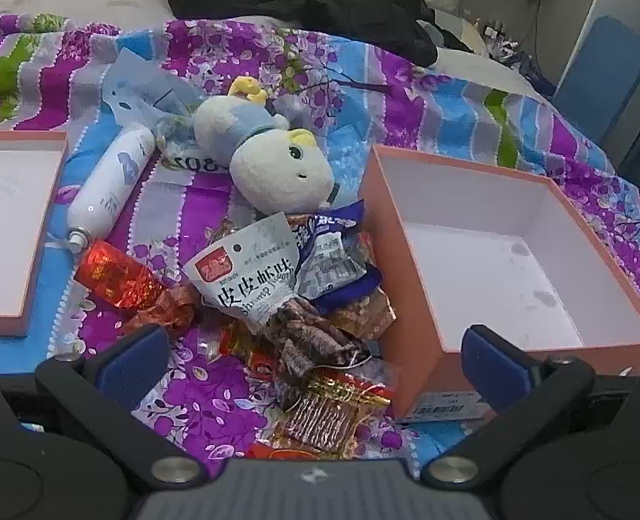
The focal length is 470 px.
- farthest of the striped floral bedspread seen at (217, 430) and the white shrimp-snack bag seen at (248, 274): the white shrimp-snack bag
- the plush toy seen at (273, 157)–the white spray bottle seen at (113, 183) distance: 20.1 centimeters
- distance from camera to the plush toy seen at (273, 157): 56.1 centimeters
- the white shrimp-snack bag seen at (248, 274) to the spot at (303, 440) straight line: 16.6 centimeters
- depth reading for the white spray bottle seen at (113, 183): 52.9 centimeters
- the red foil packet seen at (119, 277) depth: 45.4 centimeters
- lens-to-spot at (521, 299) distance: 62.5 centimeters
